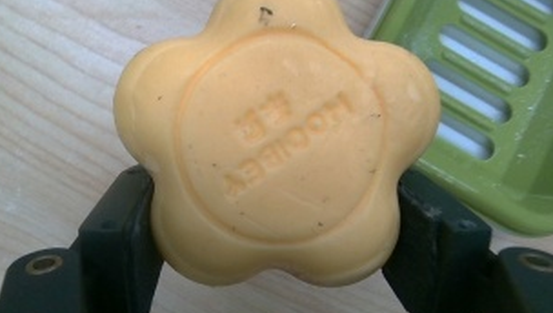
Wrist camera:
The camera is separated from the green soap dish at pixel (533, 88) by seventeen centimetres.
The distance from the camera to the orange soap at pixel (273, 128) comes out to seven centimetres.
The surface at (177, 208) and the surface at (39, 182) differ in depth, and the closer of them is the surface at (177, 208).
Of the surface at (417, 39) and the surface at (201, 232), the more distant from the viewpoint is the surface at (417, 39).
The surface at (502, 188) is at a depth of seventeen centimetres.
